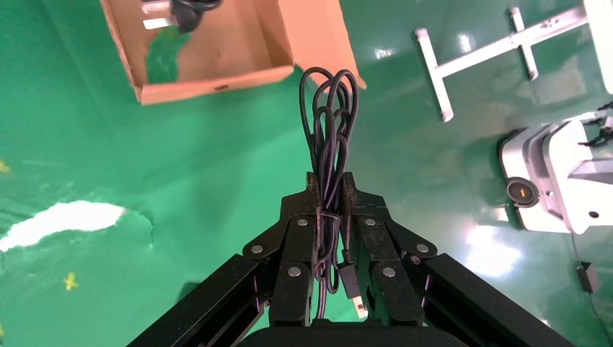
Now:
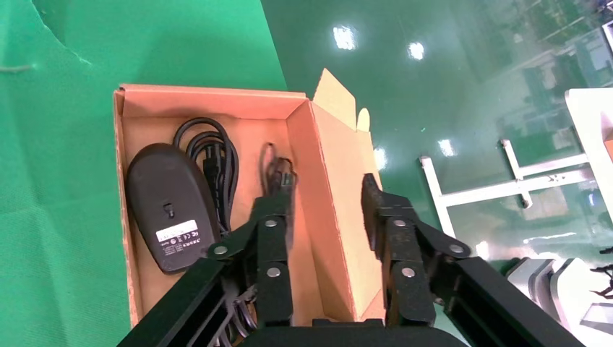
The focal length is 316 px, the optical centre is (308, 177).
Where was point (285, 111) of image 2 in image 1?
out of view
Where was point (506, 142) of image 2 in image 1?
[515, 9]
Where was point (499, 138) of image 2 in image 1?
[507, 7]
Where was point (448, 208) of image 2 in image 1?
[444, 79]
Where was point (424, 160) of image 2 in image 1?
[420, 31]
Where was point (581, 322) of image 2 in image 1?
[570, 175]
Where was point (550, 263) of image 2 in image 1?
[547, 129]
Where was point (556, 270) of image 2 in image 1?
[551, 132]
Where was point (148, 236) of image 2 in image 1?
out of view
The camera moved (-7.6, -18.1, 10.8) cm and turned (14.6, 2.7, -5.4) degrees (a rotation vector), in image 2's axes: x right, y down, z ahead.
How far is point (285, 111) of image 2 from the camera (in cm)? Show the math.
Match in image 1: out of view, so can't triangulate
Depth by eye ~ 36.1 cm
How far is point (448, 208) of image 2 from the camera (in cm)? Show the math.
Match in image 1: (444, 79)
Lens distortion: small
With the camera's turn undone = (444, 79) rotated by (-14.6, -2.7, 5.4) degrees = (426, 175)
Shift in y = 175 - 208 = -33 px
Pixels from centre = 175 - 177 = -2 px
Depth = (focal length * move down - pixels from centre * move ahead) / shift = (316 * (-18.1) - (-2) * 10.8) / (-33) = (-5719.6 - (-21.6)) / (-33) = -5698 / (-33) = 172.7 cm
